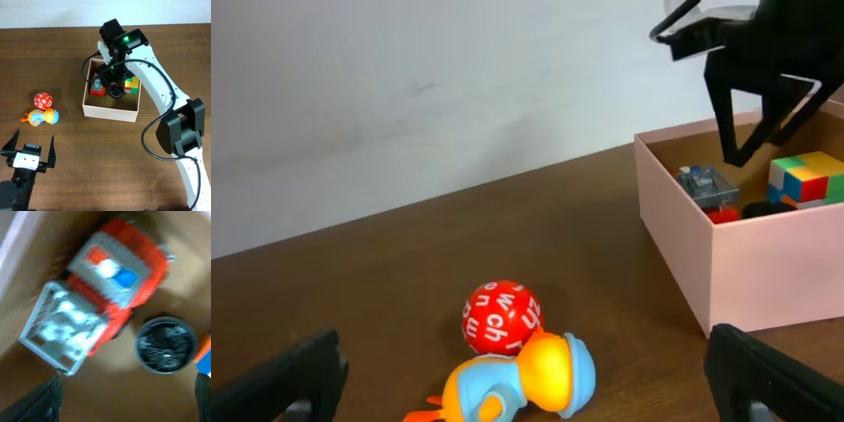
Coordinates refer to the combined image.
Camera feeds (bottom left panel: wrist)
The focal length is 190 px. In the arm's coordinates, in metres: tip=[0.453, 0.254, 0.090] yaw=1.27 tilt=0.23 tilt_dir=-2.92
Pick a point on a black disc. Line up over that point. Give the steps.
Black disc: at (164, 344)
Where the gripper would land: (135, 327)
Error right in the picture ≈ 0.028 m
Error up in the picture ≈ -0.011 m
Picture right, in the arm's axes = (cos(yaw), sin(yaw)) = (cos(1.27), sin(1.27)) = (0.296, 0.955)
Picture up, in the arm's axes = (-sin(yaw), cos(yaw)) = (-0.955, 0.296)
Move = error right * picture right + error up * picture up = 0.028 * (0.296, 0.955) + (-0.011) * (-0.955, 0.296) = (0.019, 0.023) m
Target = tip + move = (0.453, 0.254) + (0.019, 0.023) = (0.472, 0.277) m
Length of the move = sqrt(0.019^2 + 0.023^2) = 0.030 m
Lined up to begin with (within 0.02 m)? 0.030 >= 0.02, so no
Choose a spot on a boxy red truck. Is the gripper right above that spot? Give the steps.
Boxy red truck: at (102, 298)
Where the gripper would land: (135, 327)
Error right in the picture ≈ -0.016 m
Error up in the picture ≈ 0.039 m
Picture right, in the arm's axes = (cos(yaw), sin(yaw)) = (cos(1.27), sin(1.27)) = (0.296, 0.955)
Picture up, in the arm's axes = (-sin(yaw), cos(yaw)) = (-0.955, 0.296)
Move = error right * picture right + error up * picture up = -0.016 * (0.296, 0.955) + 0.039 * (-0.955, 0.296) = (-0.042, -0.004) m
Target = tip + move = (0.453, 0.254) + (-0.042, -0.004) = (0.411, 0.250) m
Length of the move = sqrt((-0.042)^2 + (-0.004)^2) = 0.042 m
Lined up (within 0.02 m)? 0.042 >= 0.02, so no
